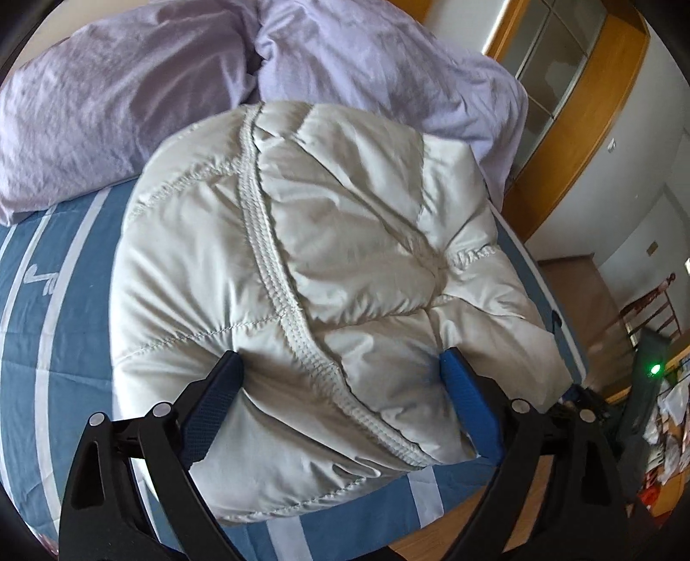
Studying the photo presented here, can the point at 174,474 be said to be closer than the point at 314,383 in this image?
Yes

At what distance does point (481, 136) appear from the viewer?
16.75 inches

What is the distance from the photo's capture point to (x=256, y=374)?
0.348 feet

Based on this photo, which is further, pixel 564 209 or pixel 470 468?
pixel 564 209

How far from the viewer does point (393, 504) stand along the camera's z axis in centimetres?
16.5

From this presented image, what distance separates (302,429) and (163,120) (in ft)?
1.365

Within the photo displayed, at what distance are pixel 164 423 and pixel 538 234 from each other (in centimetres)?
176.6

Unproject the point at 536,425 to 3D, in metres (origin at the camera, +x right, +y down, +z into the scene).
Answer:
(0.057, 0.043, 0.054)

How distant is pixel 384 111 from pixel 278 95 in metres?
0.165

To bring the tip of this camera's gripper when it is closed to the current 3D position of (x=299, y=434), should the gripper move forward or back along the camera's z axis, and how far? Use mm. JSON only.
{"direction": "back", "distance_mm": 36}

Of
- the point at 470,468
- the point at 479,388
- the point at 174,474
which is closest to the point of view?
the point at 174,474

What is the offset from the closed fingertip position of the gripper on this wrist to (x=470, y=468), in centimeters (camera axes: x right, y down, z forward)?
(12.8, 15.5, 6.3)

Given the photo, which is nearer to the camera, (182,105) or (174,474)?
(174,474)

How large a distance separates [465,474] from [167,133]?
1.856 ft

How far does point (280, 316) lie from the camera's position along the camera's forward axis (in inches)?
4.23

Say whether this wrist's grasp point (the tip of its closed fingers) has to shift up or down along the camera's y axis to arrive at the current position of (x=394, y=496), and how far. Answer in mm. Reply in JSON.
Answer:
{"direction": "down", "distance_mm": 153}

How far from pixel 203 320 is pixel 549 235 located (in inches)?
74.86

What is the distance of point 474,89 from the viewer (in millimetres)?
379

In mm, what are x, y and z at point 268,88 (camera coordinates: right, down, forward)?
(-113, -286, 309)

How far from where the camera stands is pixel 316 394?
0.338 feet

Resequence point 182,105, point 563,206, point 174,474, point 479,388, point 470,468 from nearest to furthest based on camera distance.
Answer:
point 174,474 → point 479,388 → point 470,468 → point 182,105 → point 563,206

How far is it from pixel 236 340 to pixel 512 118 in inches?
26.66

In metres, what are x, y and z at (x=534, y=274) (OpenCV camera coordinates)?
(0.376, -0.012, 0.426)

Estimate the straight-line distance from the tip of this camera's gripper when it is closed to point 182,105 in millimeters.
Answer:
397

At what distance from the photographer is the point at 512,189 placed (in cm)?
129.2

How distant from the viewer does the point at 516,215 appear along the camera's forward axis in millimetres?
1309

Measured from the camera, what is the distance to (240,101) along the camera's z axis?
31.6cm
